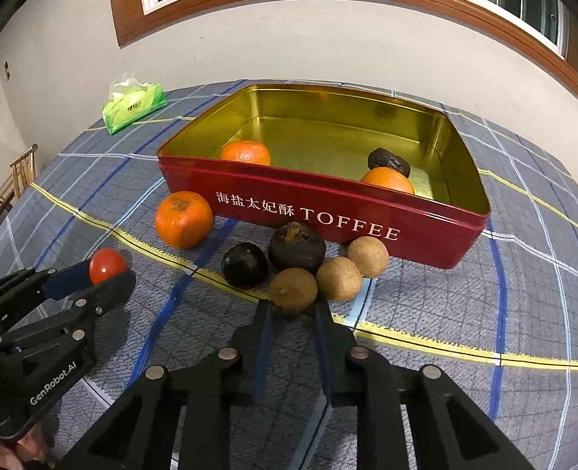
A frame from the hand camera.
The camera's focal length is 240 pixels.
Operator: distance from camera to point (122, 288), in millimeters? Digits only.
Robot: 128
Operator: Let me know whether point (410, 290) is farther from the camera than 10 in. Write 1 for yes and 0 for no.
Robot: 0
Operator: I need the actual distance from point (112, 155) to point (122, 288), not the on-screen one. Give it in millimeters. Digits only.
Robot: 281
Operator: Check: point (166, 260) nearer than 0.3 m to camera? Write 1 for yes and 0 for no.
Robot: 1
